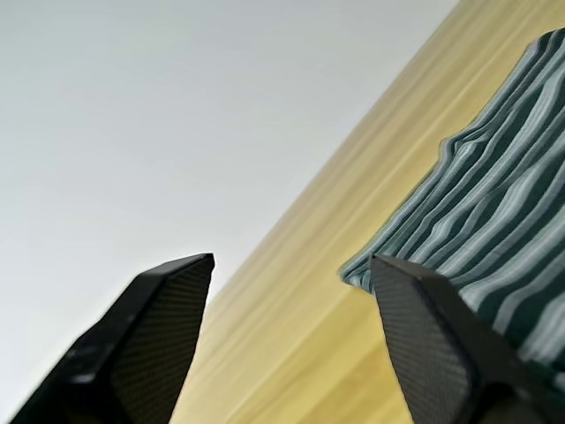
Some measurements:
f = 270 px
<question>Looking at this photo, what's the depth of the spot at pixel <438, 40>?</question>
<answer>0.521 m</answer>
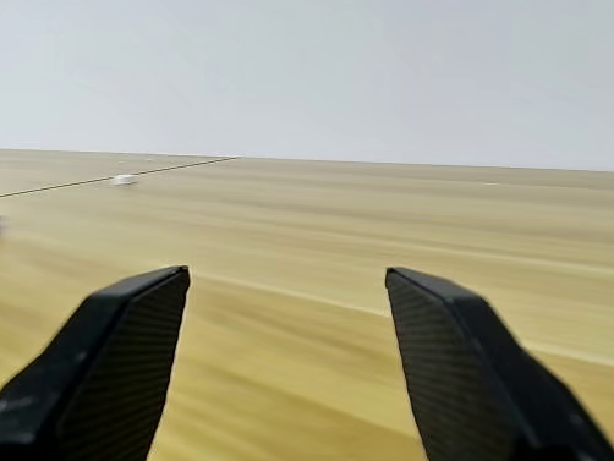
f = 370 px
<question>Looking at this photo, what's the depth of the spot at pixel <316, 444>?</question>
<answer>0.133 m</answer>
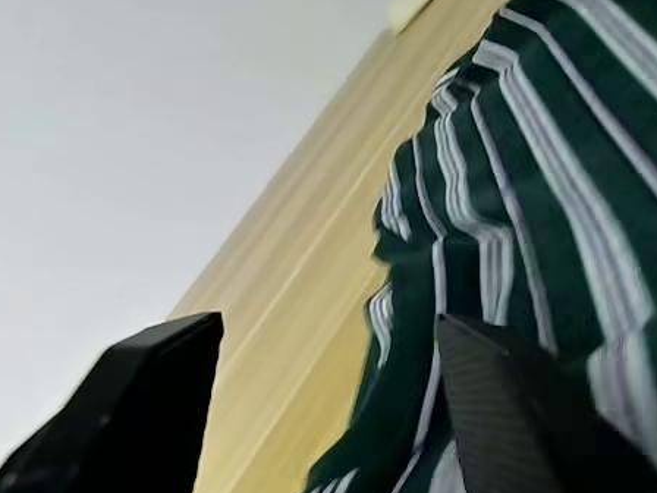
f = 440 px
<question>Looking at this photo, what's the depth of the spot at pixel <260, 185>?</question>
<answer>0.645 m</answer>
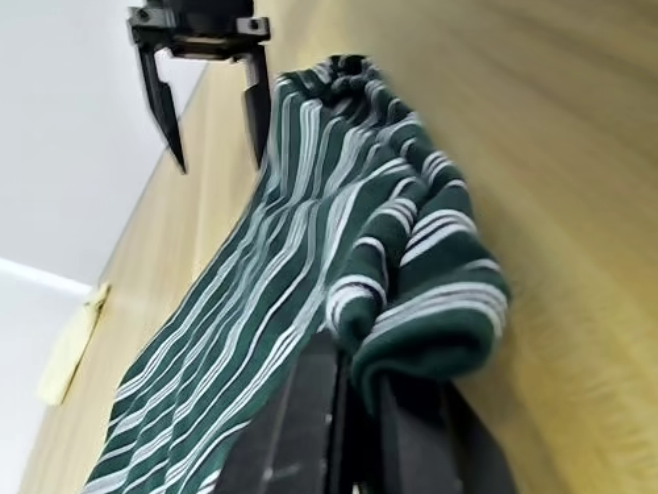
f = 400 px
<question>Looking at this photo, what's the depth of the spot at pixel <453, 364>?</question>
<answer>0.064 m</answer>
